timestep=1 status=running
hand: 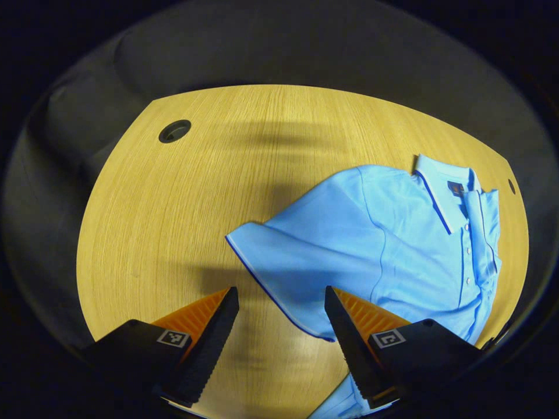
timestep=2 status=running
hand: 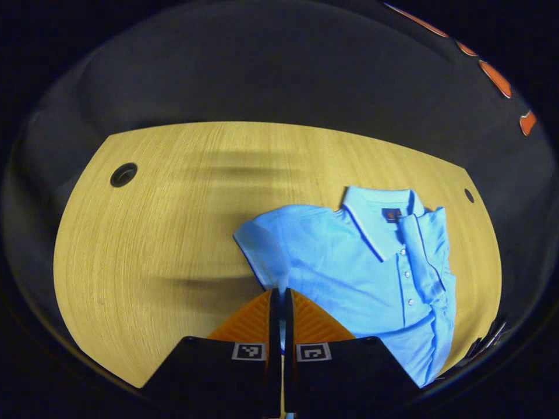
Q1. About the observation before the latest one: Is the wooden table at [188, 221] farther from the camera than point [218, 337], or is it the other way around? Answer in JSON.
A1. {"value": "wooden table at [188, 221]"}

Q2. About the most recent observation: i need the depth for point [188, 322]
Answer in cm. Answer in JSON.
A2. {"value_cm": 15.1}

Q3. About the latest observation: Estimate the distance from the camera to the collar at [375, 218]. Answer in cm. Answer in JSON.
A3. {"value_cm": 24.4}

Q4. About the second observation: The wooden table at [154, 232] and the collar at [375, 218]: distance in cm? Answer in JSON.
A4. {"value_cm": 30.4}

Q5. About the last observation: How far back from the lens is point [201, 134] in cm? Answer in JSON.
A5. {"value_cm": 30.1}

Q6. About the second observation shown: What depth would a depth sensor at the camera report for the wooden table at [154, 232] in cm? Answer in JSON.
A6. {"value_cm": 20.0}

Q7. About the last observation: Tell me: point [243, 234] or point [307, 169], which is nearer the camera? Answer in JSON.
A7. {"value": "point [243, 234]"}

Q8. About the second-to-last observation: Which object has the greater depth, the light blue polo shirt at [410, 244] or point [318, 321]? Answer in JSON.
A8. {"value": "light blue polo shirt at [410, 244]"}

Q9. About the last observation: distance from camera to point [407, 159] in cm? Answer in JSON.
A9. {"value_cm": 34.4}

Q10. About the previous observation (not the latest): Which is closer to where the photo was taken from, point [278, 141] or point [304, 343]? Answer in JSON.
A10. {"value": "point [304, 343]"}

